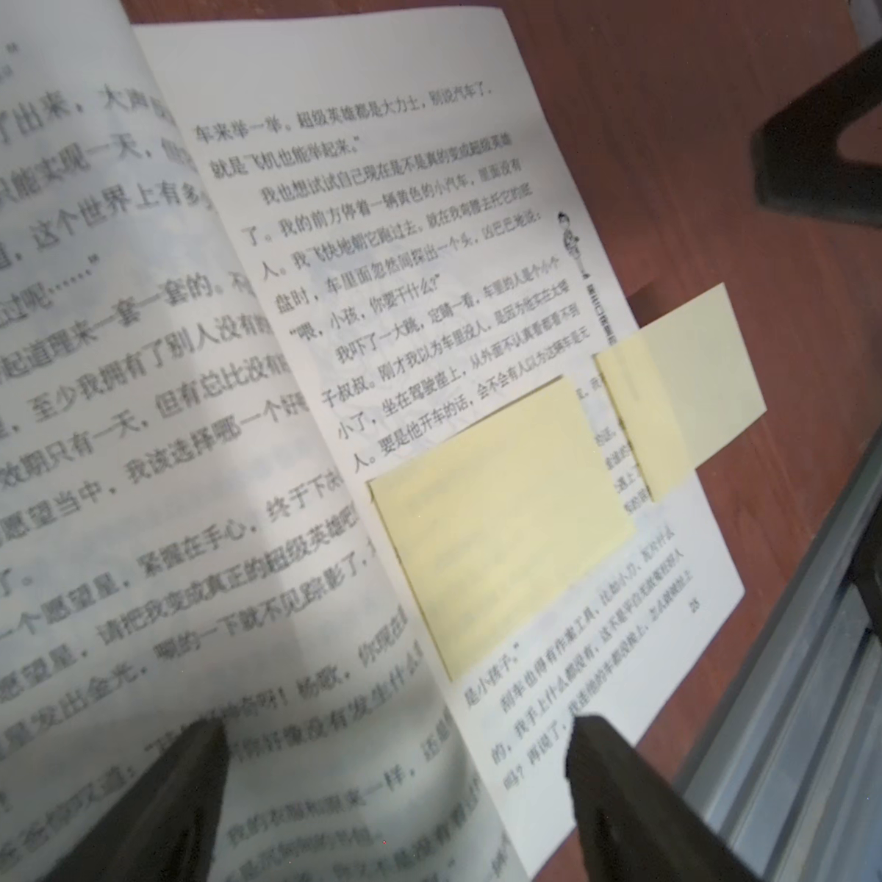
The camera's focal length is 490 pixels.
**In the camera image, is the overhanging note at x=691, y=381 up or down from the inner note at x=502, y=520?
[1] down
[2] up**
[2] up

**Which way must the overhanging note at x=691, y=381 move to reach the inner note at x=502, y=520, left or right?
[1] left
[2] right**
[1] left

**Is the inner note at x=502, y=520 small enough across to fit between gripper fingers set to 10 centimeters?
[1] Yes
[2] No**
[1] Yes

